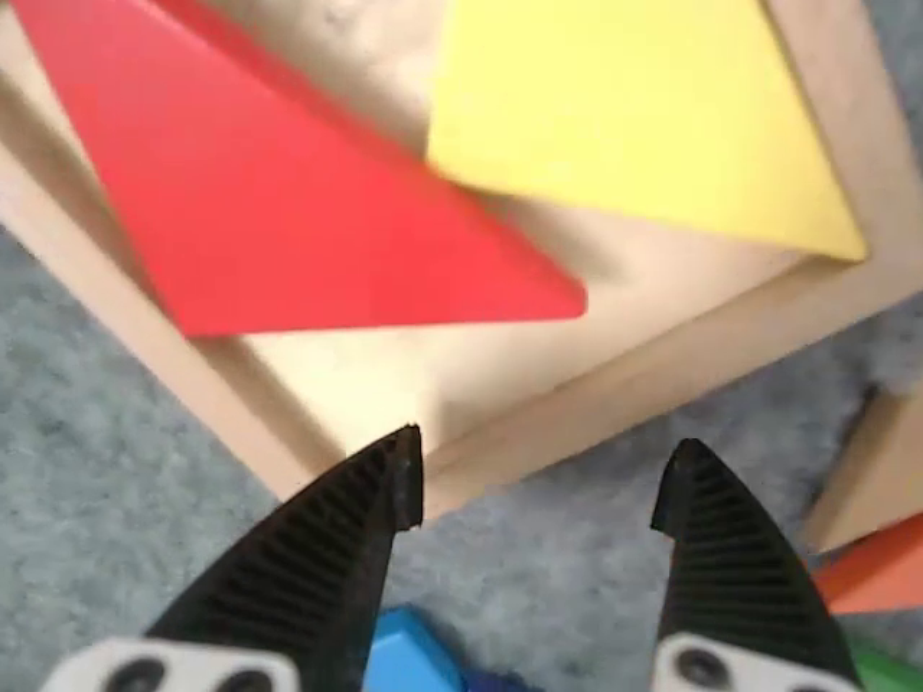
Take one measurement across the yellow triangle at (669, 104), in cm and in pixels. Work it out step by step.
Physical span: about 5.5 cm
Endpoints: (441, 60), (816, 133)
Span in the image = sqrt((816 - 441)^2 + (133 - 60)^2) = 382 px
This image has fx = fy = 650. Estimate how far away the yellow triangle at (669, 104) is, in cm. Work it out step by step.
Depth = focal length * physical span / span in the image = 650 * 5.5 / 382 = 9.4 cm
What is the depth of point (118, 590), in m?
0.16
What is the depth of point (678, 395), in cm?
11.7
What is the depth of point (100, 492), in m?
0.15
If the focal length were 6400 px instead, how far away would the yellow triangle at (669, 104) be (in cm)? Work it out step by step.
Depth = focal length * physical span / span in the image = 6400 * 5.5 / 382 = 92.1 cm
